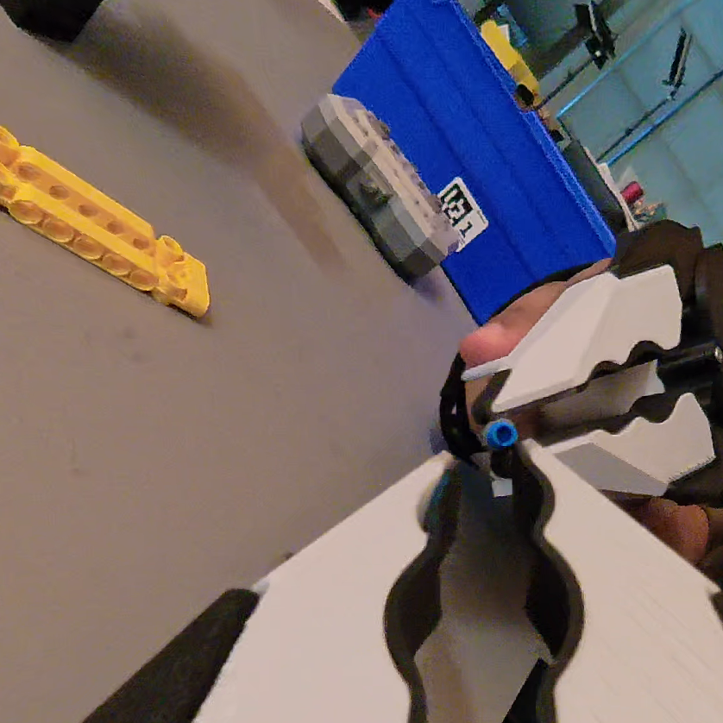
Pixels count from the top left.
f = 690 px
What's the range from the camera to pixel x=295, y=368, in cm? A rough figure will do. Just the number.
27
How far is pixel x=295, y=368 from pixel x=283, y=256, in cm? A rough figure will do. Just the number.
7
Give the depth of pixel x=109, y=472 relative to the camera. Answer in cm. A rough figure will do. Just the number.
17
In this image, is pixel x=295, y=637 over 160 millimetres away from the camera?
No.
